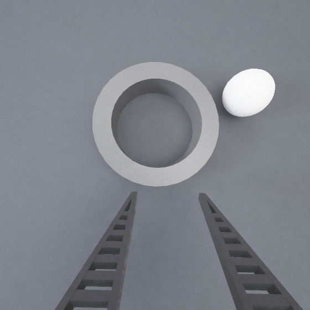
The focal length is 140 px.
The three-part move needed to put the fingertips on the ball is three inches right, three inches up and two inches forward.
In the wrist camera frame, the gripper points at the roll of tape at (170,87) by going up.
